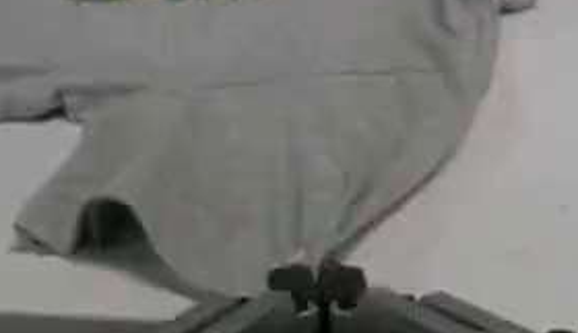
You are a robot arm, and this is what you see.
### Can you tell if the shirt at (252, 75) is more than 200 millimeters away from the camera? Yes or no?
Yes

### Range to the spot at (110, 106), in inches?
12.7 inches

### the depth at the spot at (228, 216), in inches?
10.1 inches

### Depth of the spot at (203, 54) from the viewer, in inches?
14.0 inches

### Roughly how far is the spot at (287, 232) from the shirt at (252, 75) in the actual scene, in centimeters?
11.4 centimeters

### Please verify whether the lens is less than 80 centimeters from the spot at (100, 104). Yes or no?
Yes

